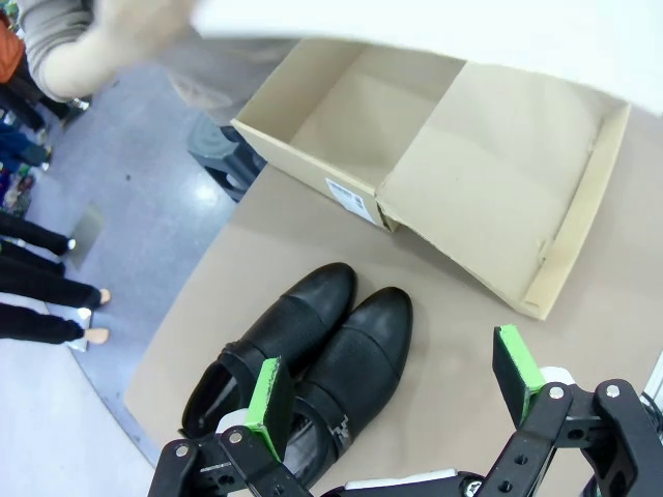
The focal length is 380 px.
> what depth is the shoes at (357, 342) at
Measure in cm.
39.4
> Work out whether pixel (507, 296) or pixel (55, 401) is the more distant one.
pixel (55, 401)
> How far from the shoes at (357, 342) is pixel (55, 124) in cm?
365.7
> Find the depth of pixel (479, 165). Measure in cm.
36.7
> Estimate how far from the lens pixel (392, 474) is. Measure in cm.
38.7
